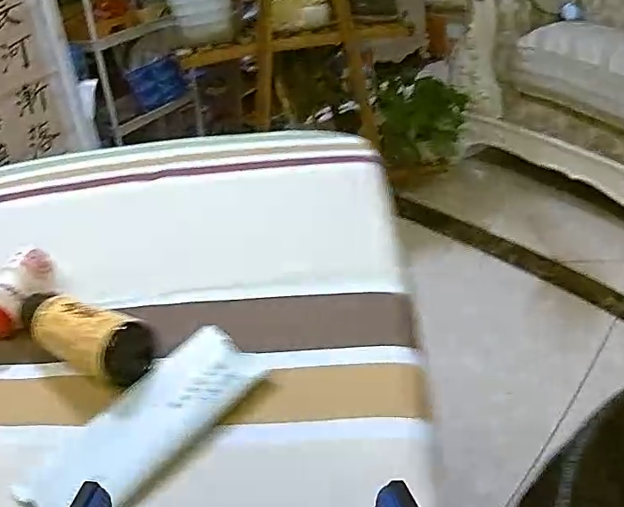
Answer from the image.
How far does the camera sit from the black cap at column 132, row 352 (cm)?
Somewhere near 17 cm.
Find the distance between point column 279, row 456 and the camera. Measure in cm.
I'd say 16 cm.
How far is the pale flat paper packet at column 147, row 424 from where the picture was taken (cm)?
Maybe 16 cm.
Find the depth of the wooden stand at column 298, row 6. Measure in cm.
It's 115 cm away.
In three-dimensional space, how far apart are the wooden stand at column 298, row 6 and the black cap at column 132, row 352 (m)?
Just about 1.15 m.
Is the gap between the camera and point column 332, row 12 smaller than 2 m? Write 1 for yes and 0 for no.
1
